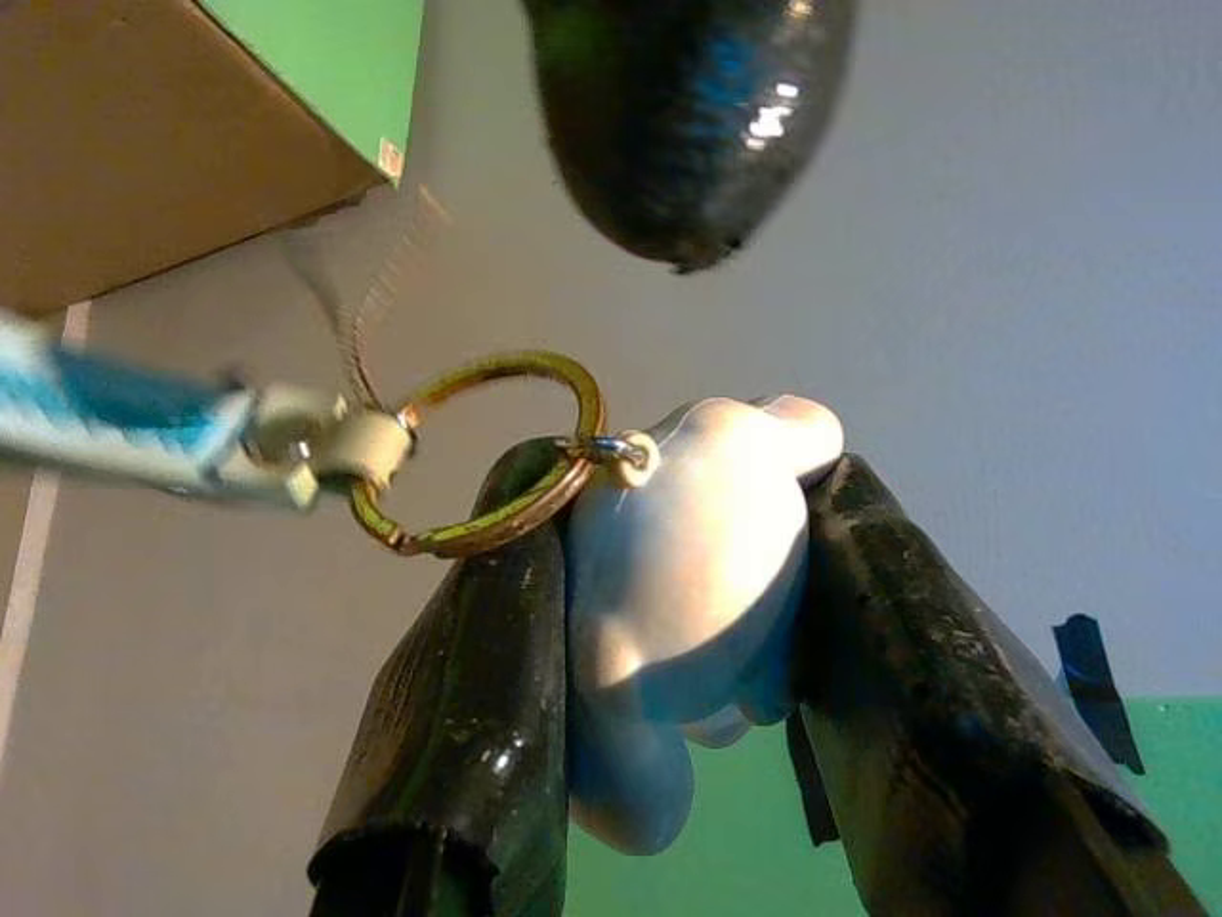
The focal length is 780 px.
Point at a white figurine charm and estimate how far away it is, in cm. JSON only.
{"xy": [684, 562], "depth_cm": 7.2}
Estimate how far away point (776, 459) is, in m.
0.08
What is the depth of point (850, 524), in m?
0.07
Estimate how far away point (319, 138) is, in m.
0.57
